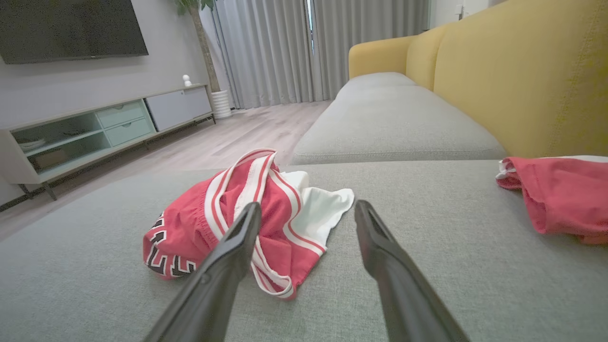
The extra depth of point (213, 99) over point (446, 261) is 114 inches.
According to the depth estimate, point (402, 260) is 3 inches from the camera.
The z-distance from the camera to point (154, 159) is 80 inches.
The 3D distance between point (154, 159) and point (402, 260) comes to 95 inches.
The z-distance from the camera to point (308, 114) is 110 inches.
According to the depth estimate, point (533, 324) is 6 inches from the camera.
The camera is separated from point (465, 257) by 8 inches.
